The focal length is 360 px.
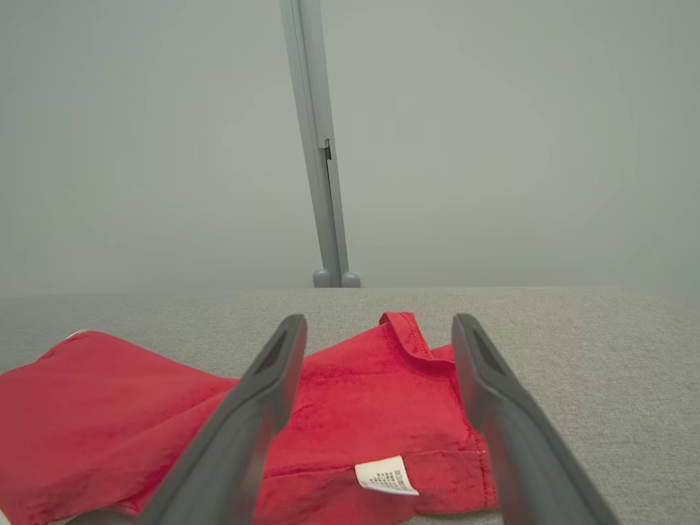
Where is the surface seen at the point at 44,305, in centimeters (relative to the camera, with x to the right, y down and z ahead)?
(-41.7, 6.0, 50.0)

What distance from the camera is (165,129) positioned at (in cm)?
71.0

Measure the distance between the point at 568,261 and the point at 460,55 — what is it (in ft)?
1.343

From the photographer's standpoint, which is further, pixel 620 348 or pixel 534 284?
pixel 534 284

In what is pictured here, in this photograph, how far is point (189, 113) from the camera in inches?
27.08

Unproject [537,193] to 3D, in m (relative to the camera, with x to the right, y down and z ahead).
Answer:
(0.326, -0.121, 0.618)

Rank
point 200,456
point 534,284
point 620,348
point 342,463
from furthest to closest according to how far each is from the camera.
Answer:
point 534,284, point 620,348, point 342,463, point 200,456

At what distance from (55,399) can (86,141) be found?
2.225 ft

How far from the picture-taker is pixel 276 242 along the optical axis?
0.777m

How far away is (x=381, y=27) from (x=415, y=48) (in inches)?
2.36

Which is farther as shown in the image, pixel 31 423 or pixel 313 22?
pixel 313 22

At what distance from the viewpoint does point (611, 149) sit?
1.855ft

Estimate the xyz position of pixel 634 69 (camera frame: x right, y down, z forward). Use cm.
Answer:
(42.1, -28.7, 51.5)

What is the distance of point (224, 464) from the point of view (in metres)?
0.061

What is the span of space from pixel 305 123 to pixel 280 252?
0.874 feet

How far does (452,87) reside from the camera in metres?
0.577

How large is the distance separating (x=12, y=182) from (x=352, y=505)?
3.352 ft

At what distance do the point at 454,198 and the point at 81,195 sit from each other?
779mm

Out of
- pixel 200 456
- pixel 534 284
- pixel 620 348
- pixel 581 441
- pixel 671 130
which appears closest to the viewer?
pixel 200 456

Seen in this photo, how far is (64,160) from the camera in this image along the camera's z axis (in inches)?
30.42

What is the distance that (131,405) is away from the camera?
24.2 cm

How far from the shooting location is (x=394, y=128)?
62.1cm

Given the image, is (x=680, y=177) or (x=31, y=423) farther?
(x=680, y=177)
